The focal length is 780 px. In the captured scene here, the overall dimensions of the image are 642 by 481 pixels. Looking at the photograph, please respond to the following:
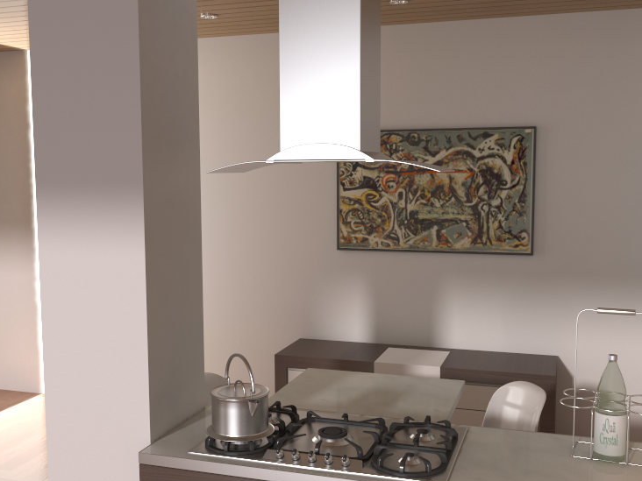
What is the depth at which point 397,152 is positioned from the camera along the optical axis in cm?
511

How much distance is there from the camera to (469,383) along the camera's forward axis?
4.59 meters

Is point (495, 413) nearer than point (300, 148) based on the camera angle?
No

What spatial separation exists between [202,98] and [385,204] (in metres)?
1.52

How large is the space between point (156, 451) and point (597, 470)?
132 cm

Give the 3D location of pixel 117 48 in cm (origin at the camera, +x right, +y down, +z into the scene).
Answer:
(-63, -59, 238)

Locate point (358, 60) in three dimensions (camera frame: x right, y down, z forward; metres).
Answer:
(0.11, -0.51, 2.24)

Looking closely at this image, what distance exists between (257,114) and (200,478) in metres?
3.44

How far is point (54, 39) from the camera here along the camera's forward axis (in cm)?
245

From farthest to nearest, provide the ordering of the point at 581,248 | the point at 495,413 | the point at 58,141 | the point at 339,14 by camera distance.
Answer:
the point at 581,248
the point at 495,413
the point at 58,141
the point at 339,14

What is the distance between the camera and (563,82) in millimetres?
4782

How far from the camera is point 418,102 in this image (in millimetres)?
5051

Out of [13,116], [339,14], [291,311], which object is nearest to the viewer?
[339,14]

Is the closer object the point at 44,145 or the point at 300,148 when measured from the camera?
the point at 300,148

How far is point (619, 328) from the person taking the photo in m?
4.81

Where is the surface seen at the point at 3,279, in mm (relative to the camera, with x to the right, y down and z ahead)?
(-2545, 316, 6168)

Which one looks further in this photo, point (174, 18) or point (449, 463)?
point (174, 18)

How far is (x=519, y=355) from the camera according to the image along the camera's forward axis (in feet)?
16.1

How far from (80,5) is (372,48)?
3.01 feet

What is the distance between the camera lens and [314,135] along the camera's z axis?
2295 millimetres

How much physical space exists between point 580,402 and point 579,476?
2.85 metres

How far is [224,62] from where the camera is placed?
5.43 metres

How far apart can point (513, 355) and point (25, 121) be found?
4.00 meters
